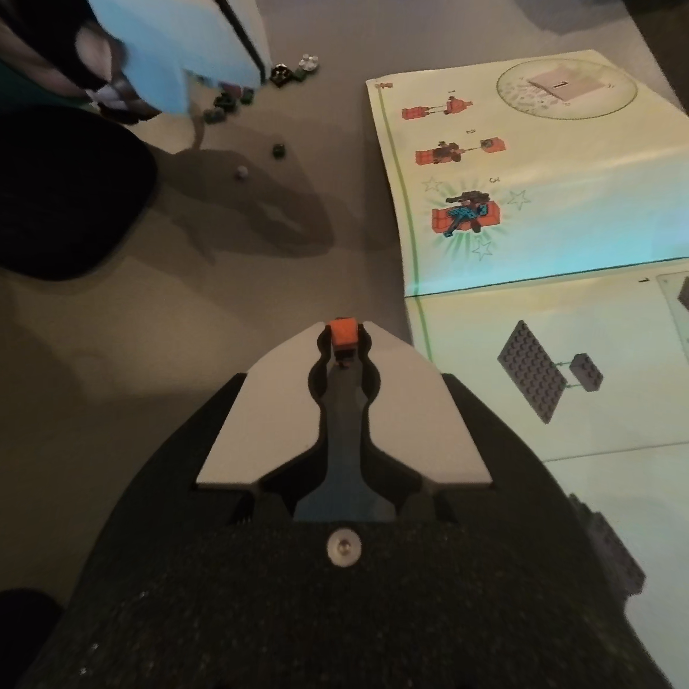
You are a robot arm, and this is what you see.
(1) How much depth separates point <240, 391> from point <568, 69> (inches)? Roughly is fine. Just the number.
Solution: 5
